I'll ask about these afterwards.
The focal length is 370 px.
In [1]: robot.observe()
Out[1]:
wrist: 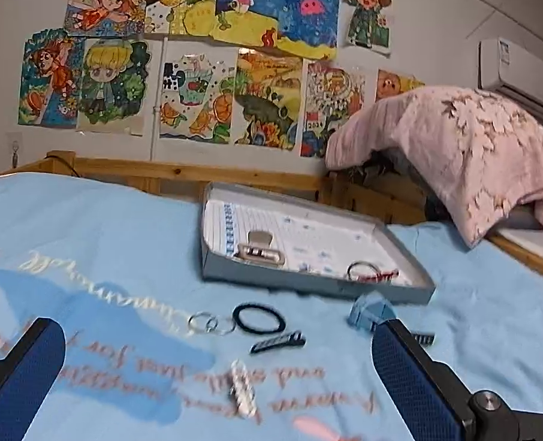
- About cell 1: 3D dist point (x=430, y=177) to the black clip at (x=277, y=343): 64 centimeters.
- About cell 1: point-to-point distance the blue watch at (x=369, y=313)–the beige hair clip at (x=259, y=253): 16 centimeters.
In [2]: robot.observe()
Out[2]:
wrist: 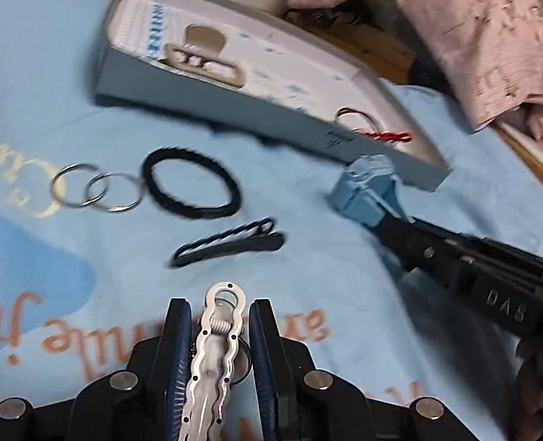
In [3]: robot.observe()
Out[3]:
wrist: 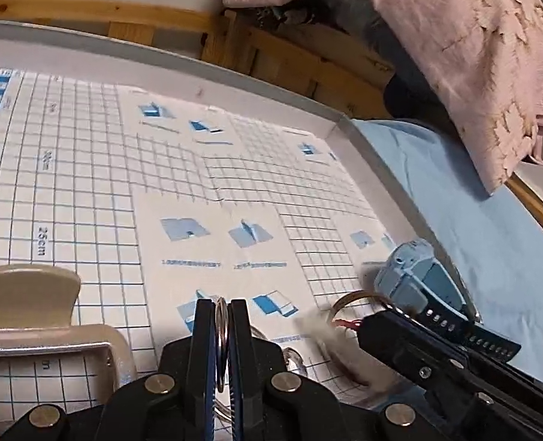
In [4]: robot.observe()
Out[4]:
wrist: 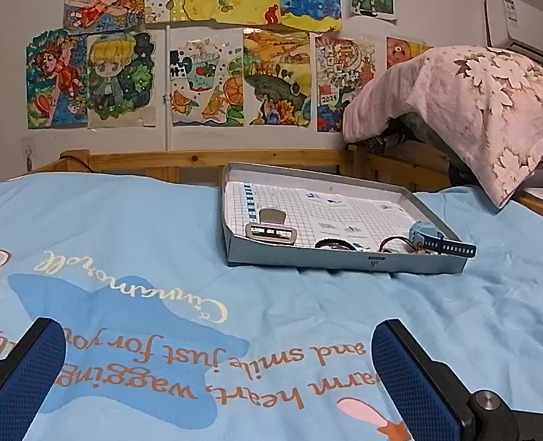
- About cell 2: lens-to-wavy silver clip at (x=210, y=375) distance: 10 centimeters.
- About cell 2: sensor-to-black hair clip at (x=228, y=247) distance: 17 centimeters.
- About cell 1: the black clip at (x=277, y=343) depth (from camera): 35 centimeters.
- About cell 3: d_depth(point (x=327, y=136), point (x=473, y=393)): 25 centimeters.
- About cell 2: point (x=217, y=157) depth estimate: 23 centimeters.
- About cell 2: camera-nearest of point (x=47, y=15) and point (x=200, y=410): Point (x=200, y=410).
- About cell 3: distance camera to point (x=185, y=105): 27 centimeters.
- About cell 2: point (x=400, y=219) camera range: 21 centimeters.
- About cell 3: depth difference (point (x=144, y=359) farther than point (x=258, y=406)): 6 centimeters.
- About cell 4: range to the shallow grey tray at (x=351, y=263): 45 centimeters.
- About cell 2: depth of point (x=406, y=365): 15 centimeters.
